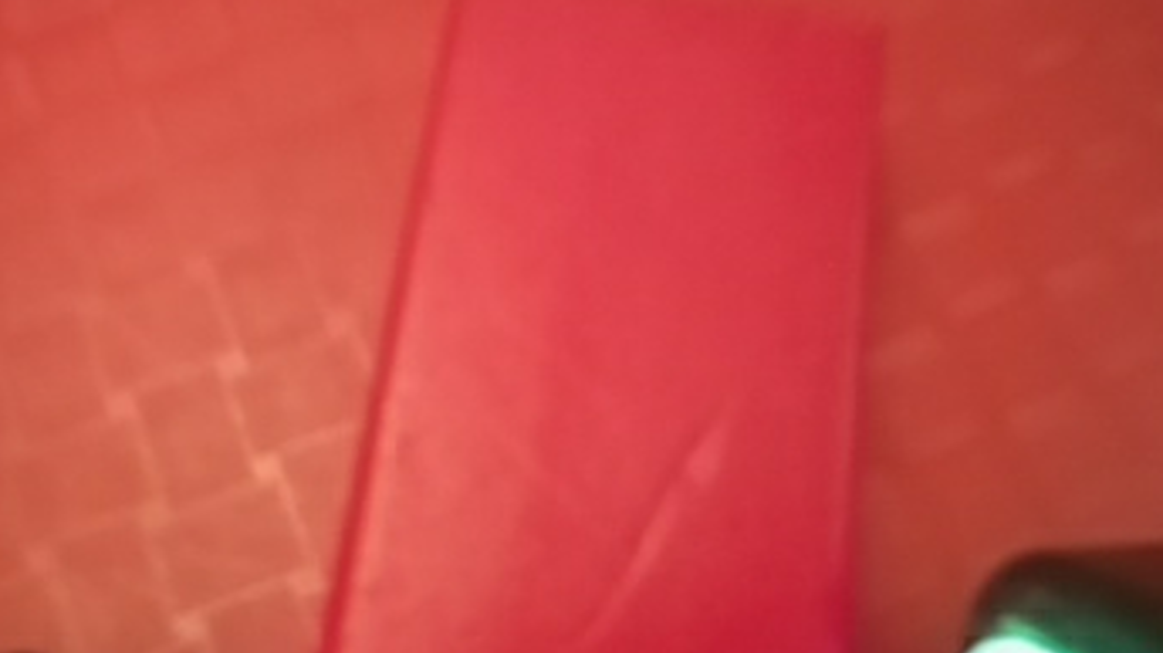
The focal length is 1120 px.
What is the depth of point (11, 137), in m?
0.094
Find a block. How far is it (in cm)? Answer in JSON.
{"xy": [616, 583], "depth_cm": 7.3}
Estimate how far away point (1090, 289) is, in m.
0.092
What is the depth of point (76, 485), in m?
0.086
